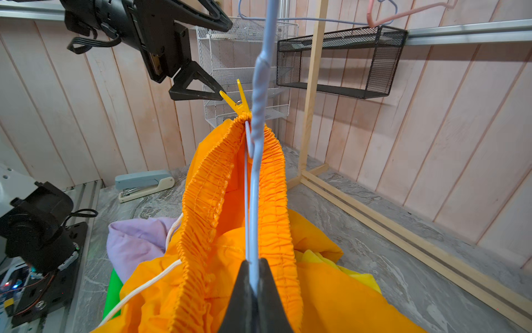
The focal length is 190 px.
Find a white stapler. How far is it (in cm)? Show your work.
Position in the image: (139, 184)
Endpoints: (142, 172), (147, 194)
Apparent span = sqrt((147 - 142)^2 + (194 - 172)^2) = 23 px
Physical span ≈ 6.5 cm
Depth = focal length * physical span / apparent span = 190 * 6.5 / 23 = 53.7 cm
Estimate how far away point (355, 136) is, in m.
0.615
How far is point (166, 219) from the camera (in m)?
0.329
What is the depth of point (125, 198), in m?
0.528
